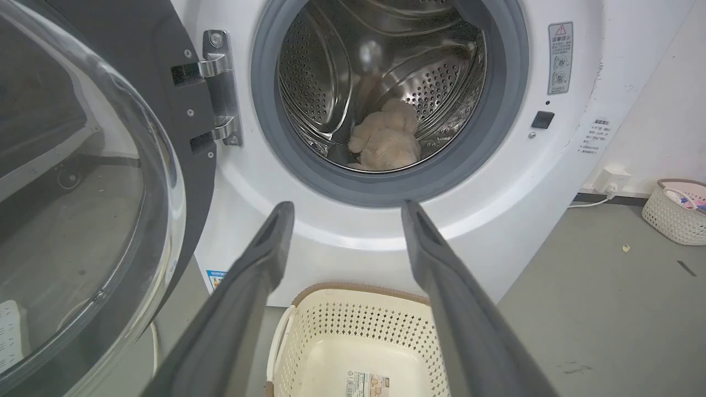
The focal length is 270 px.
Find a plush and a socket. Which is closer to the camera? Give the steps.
Plush: at (383, 141), depth ~ 58.8 cm
Socket: at (614, 175), depth ~ 95.0 cm
Depths: 58.8 < 95.0
Closer to the camera: plush
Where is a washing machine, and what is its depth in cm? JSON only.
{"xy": [234, 86], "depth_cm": 33.1}
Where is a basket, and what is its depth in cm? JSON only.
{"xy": [354, 349], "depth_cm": 54.4}
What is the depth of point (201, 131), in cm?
30.0
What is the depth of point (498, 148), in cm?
37.4
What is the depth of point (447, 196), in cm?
42.1
